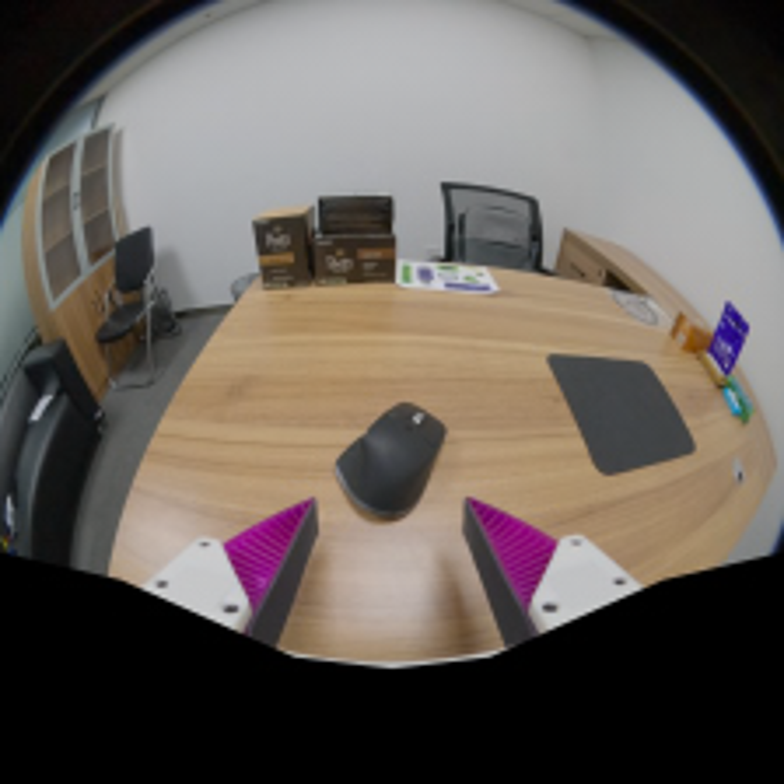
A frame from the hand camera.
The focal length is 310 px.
How wide do my fingers need to spread to hold the dark mouse in centimeters?
The breadth of the dark mouse is about 6.1 cm.
